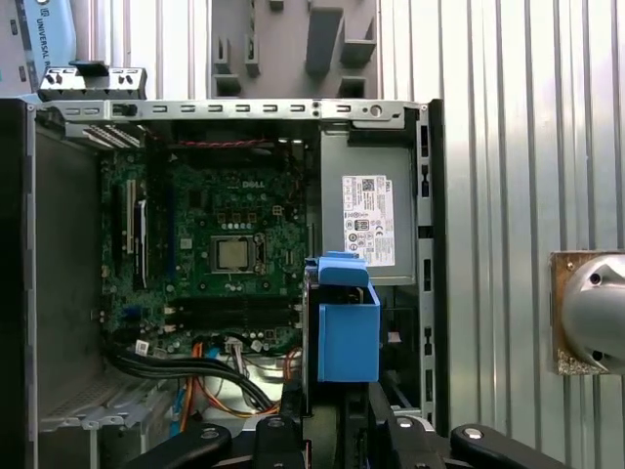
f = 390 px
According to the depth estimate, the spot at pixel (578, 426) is 49.5 centimeters from the camera.
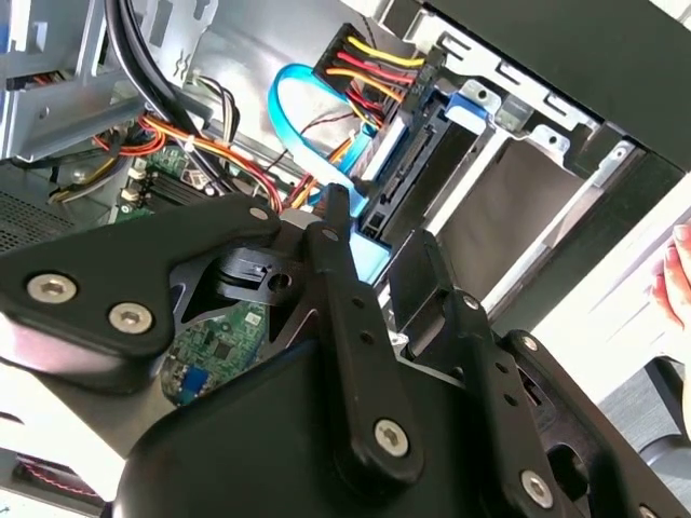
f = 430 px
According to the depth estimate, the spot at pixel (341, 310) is 8.5 centimeters from the camera.
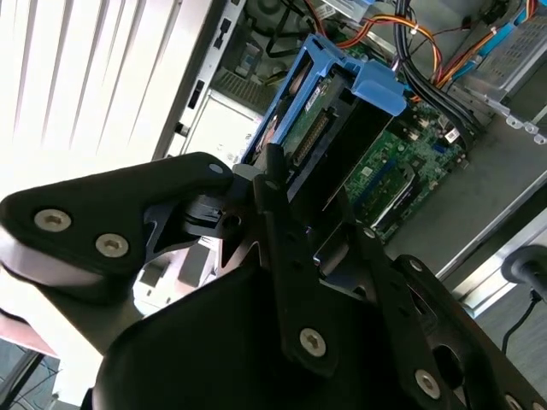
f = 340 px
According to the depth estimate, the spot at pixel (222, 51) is 27.5 centimeters from the camera.
